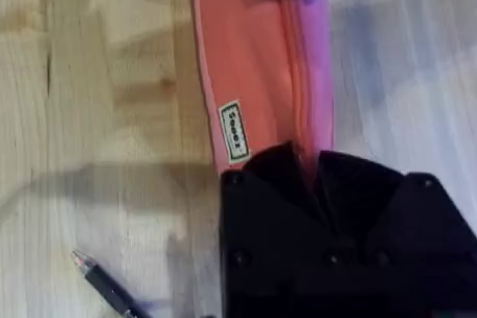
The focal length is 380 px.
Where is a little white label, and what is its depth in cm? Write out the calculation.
Location: (231, 114)
Edges: (227, 103), (240, 160)
Span in the image = sqrt((240 - 227)^2 + (160 - 103)^2) = 58 px
Real span ≈ 3.5 cm
Distance from the camera = focal length * real span / span in the image = 380 * 3.5 / 58 = 22.9 cm
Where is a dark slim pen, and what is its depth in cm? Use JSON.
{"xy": [115, 295], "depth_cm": 24.0}
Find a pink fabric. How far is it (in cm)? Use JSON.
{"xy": [262, 10], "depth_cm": 21.3}
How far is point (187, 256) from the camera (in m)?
0.257
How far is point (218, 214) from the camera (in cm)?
26.4
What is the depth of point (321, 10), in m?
0.211
